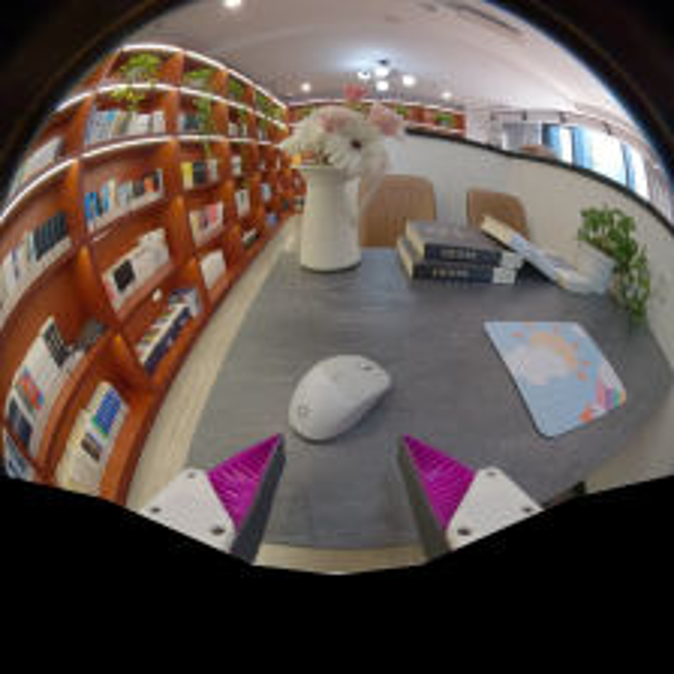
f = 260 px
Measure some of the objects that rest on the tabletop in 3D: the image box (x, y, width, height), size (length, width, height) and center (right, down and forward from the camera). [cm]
white computer mouse: [289, 355, 102, 84]; [9.6, 5.8, 4.1]; [0.3, 5.7, 24.2] cm

